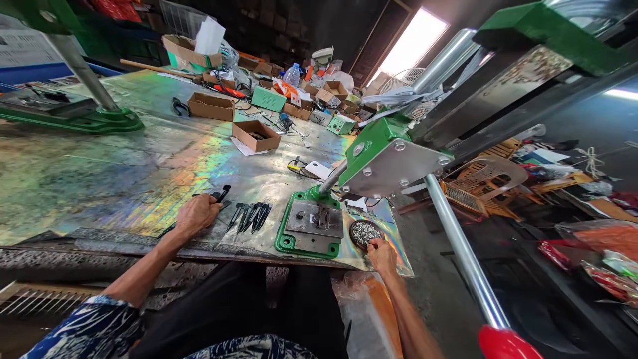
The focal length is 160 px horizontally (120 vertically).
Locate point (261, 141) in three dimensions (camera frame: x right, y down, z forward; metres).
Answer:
(-0.195, -0.186, 0.579)

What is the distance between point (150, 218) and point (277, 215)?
0.889ft

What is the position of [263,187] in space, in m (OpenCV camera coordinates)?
(-0.159, 0.033, 0.488)

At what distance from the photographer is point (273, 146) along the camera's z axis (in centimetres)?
62.8

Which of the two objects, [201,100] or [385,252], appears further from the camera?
[201,100]

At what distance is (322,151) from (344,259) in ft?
1.901

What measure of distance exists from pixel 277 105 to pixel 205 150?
1.796ft

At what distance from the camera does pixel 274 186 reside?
19.80 inches

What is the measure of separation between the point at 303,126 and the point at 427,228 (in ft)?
5.593

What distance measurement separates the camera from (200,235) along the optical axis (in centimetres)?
34.5

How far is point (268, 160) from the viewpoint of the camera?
0.581 metres

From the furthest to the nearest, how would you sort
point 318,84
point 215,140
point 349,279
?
point 318,84, point 349,279, point 215,140

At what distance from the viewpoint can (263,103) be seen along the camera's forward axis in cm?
82.7

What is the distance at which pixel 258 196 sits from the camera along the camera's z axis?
0.460 meters

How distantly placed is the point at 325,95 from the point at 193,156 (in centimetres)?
104.2

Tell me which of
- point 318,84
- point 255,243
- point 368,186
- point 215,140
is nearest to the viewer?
point 368,186

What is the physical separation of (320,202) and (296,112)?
718 millimetres

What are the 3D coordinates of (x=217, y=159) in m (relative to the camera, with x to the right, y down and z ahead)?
(-0.312, -0.086, 0.504)

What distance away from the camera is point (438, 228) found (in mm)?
1505

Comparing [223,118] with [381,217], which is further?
[223,118]

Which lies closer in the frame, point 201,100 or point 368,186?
point 368,186

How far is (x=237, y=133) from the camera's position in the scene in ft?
1.931

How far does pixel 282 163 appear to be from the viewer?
59.3 centimetres
